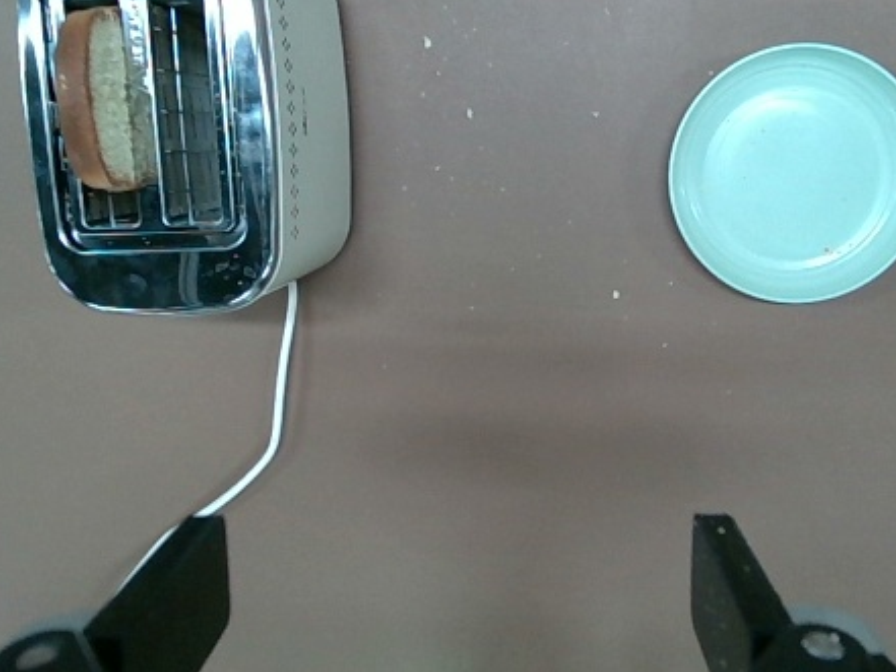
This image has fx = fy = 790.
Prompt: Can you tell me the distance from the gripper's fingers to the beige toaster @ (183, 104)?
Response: 40 cm

